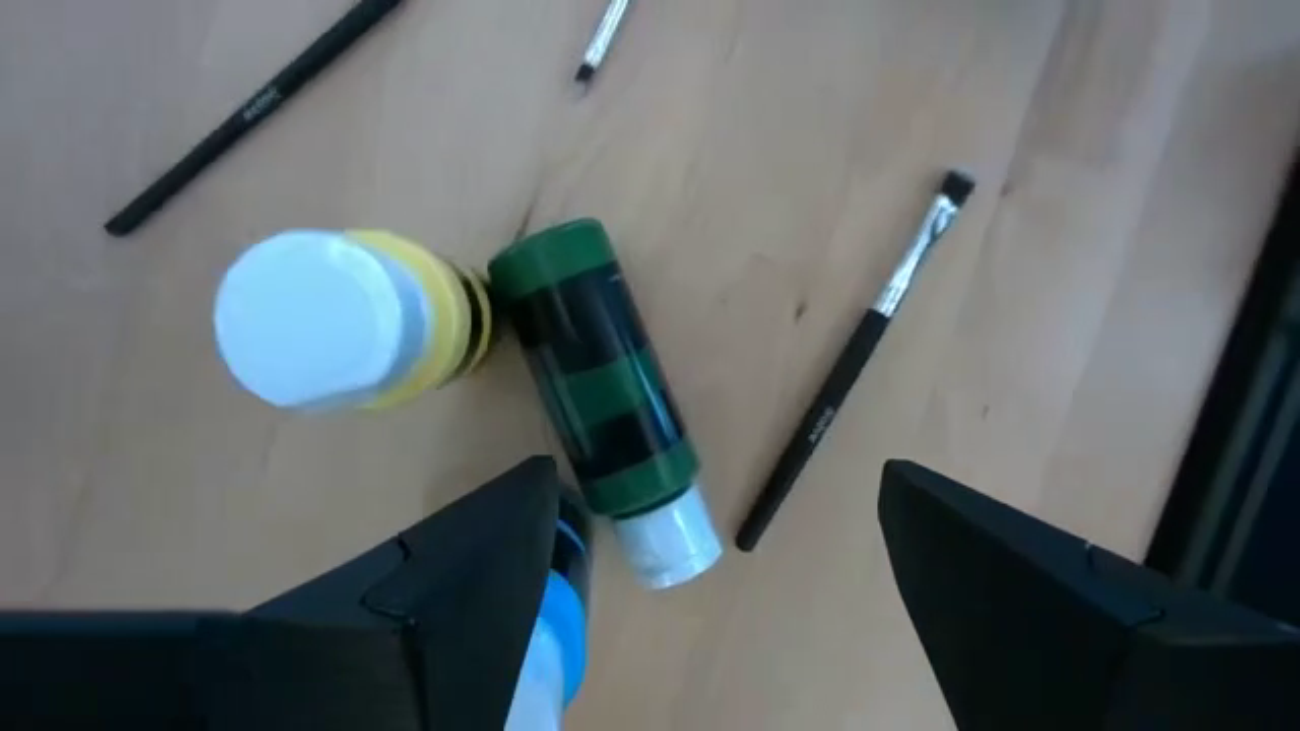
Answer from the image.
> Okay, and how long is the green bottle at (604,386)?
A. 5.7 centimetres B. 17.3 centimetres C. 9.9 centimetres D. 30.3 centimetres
C
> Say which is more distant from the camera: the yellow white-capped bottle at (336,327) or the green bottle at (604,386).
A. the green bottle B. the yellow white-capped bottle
A
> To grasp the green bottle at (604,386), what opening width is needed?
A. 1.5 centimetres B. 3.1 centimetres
B
